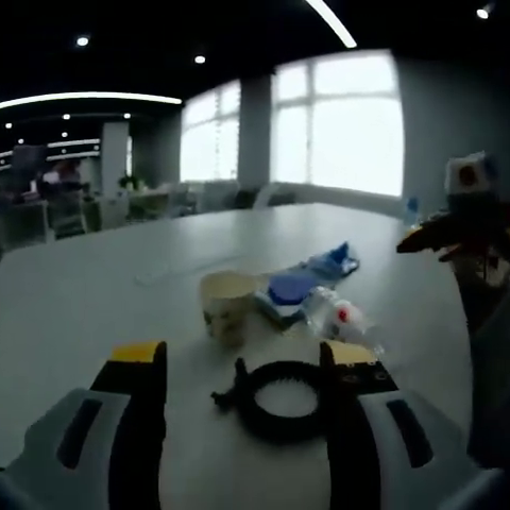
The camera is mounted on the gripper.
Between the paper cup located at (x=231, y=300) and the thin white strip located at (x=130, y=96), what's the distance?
roughly 14.8 feet
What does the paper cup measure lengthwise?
roughly 0.3 feet
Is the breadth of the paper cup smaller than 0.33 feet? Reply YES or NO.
YES
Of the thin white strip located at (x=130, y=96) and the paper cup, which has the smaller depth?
the paper cup
